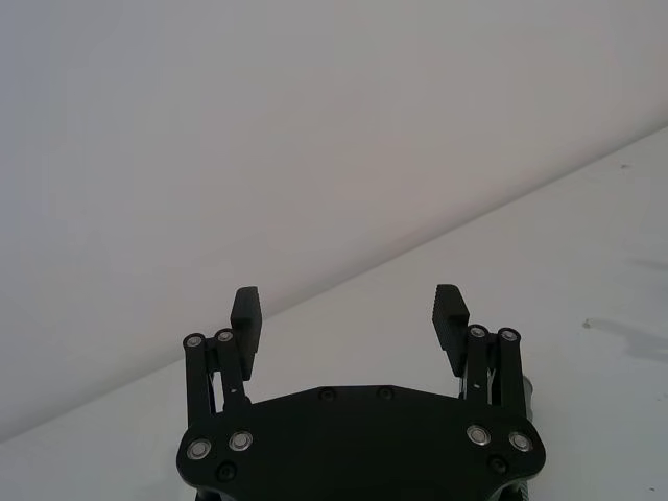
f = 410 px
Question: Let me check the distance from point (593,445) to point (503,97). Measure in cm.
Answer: As the crow flies, point (593,445) to point (503,97) is 32.1 cm.

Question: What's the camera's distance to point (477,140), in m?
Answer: From the lens, point (477,140) is about 0.425 m away.

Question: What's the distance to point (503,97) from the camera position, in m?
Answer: Point (503,97) appears at a camera distance of 0.409 m.

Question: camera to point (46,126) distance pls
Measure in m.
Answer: The estimated depth of point (46,126) from the camera is 0.293 m.

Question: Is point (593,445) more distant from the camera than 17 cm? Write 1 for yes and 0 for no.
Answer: 1

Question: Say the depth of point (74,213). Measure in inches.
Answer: Point (74,213) sits 12.8 in from the camera.

